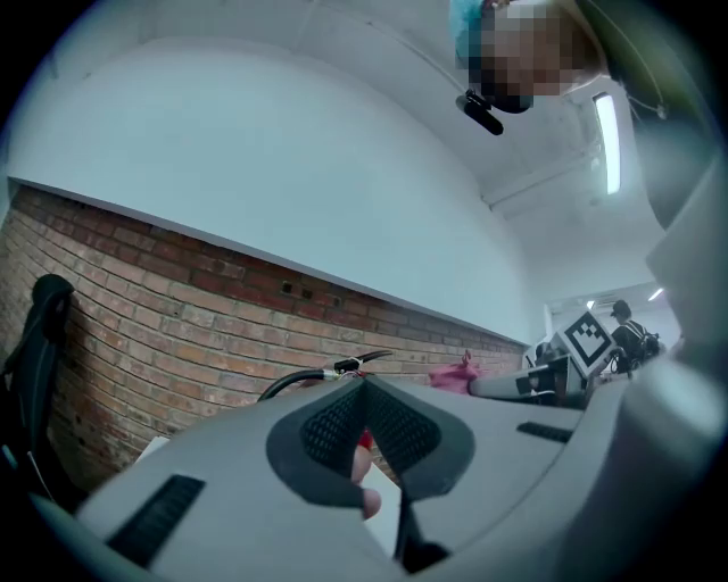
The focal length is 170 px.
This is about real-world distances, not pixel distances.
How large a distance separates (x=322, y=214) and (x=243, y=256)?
0.308 meters

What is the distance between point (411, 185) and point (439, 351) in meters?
0.949

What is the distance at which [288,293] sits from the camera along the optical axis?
583 millimetres

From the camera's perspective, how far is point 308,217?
50.1 cm

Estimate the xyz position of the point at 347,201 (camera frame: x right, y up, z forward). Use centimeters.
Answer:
(-5.7, 32.8, 58.2)

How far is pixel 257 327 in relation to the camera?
1.684ft

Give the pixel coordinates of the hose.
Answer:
[299, 376]

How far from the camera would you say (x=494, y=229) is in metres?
1.477

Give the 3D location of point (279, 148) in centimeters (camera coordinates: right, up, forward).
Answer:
(-29.9, 51.3, 47.2)

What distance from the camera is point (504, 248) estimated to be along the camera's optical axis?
5.104 feet

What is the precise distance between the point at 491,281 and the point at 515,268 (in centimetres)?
106.3

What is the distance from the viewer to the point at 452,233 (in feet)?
3.053

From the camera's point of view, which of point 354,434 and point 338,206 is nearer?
point 354,434

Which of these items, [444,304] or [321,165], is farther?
[444,304]

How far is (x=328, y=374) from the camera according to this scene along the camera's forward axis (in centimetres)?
23.9

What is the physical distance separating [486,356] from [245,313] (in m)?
1.737

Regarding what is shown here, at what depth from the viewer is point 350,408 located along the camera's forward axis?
9.0 centimetres
